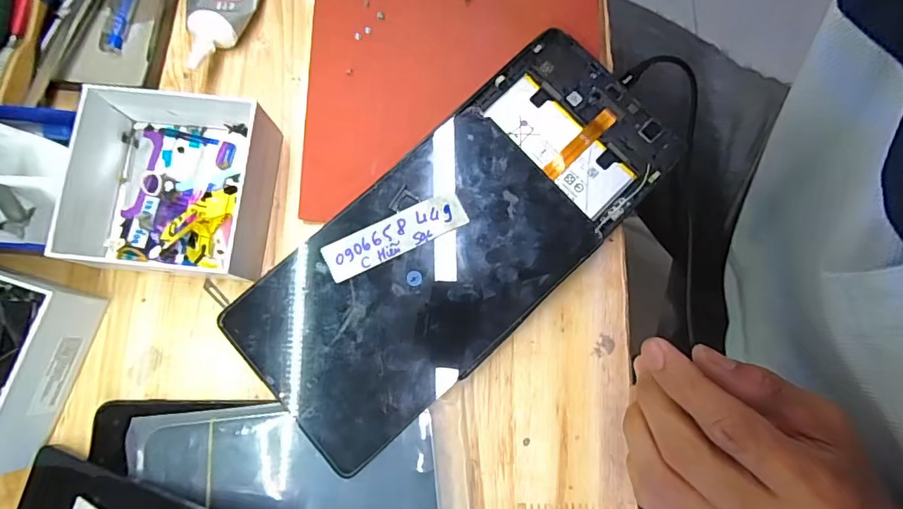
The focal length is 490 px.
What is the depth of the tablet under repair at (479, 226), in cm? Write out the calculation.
Opposite edges: (282, 407), (634, 96)
True size ≈ 28.8 cm
Size in pixels = √((634 − 282)² + (407 − 96)²) = 470 px
Distance = focal length × true size / size in pixels = 490 × 28.8 / 470 = 30.0 cm
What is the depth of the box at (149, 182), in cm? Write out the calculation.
Opposite edges: (67, 166), (275, 194)
True size ≈ 12.7 cm
Size in pixels = √((275 − 67)² + (194 − 166)²) = 210 px
Distance = focal length × true size / size in pixels = 490 × 12.7 / 210 = 29.6 cm
